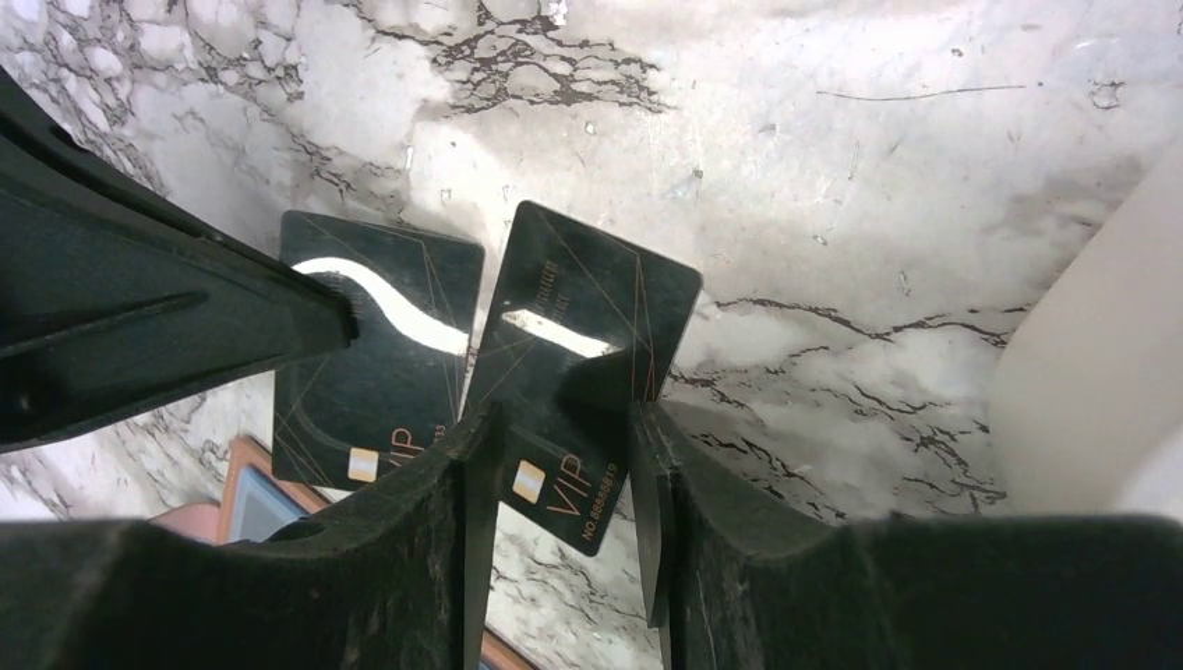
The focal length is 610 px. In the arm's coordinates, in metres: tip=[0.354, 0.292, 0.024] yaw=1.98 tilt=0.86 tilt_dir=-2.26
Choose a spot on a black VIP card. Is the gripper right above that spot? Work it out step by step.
Black VIP card: at (593, 299)
Going straight down, the gripper lands at: (588, 404)
Error right in the image ≈ 0.002 m
Error up in the image ≈ 0.027 m
Image right, in the arm's axes = (cos(yaw), sin(yaw)) = (cos(1.98), sin(1.98)) = (-0.398, 0.917)
Image up, in the arm's axes = (-sin(yaw), cos(yaw)) = (-0.917, -0.398)
Move = error right × image right + error up × image up = 0.002 × (-0.398, 0.917) + 0.027 × (-0.917, -0.398) = (-0.026, -0.009) m
Target = tip + move = (0.354, 0.292) + (-0.026, -0.009) = (0.328, 0.283) m
Length of the move = √((-0.026)² + (-0.009)²) = 0.028 m
Lined up (within 0.02 m)? 0.028 ≥ 0.02, so no
